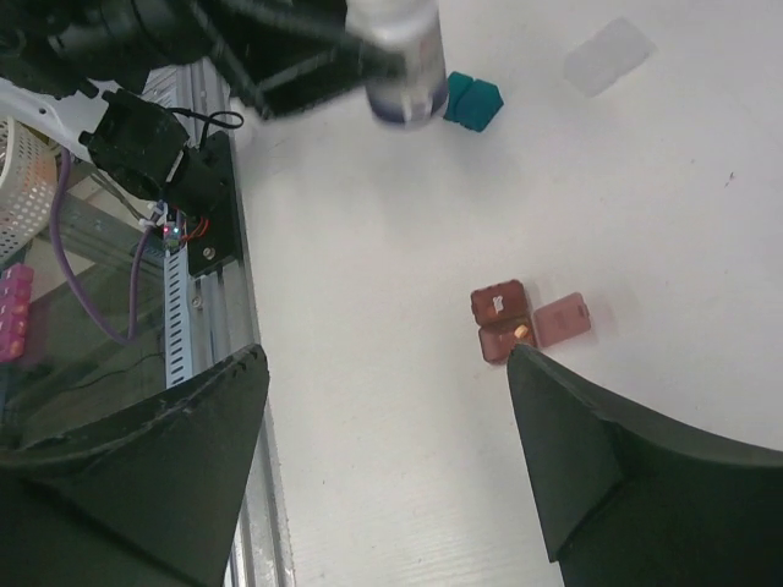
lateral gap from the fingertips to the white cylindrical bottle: 7 mm right
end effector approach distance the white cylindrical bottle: 176 mm
